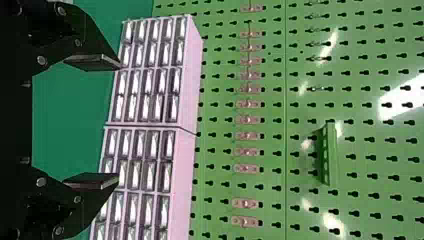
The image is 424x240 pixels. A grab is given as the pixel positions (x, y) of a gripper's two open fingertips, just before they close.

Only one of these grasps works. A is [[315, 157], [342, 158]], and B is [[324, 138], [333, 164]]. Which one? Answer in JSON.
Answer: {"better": "A", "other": "too_narrow"}

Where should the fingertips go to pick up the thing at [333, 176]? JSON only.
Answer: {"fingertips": [[314, 151], [343, 150]]}

